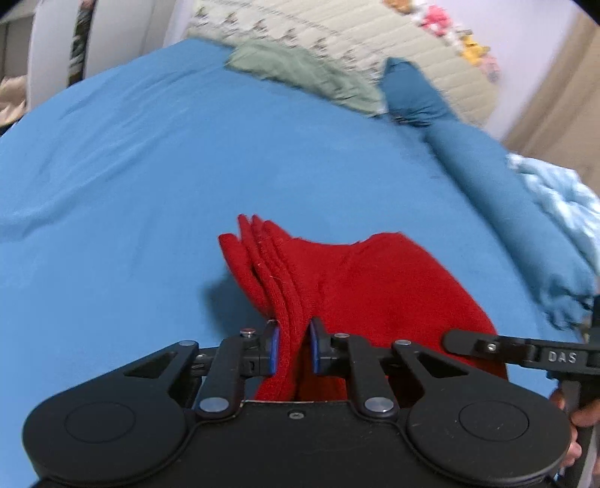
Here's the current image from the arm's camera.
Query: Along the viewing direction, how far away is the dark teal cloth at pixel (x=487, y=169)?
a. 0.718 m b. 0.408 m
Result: a
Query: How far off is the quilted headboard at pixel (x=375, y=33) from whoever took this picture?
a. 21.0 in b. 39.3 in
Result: b
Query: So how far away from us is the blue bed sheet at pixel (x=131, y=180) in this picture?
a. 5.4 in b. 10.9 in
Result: b
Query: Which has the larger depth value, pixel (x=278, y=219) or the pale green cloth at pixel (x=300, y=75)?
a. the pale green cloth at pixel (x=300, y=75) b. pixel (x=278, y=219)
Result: a
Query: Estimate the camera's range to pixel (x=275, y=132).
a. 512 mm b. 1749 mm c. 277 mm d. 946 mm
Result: a
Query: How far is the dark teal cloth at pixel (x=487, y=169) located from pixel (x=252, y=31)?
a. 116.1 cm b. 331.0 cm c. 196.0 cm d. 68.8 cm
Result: a
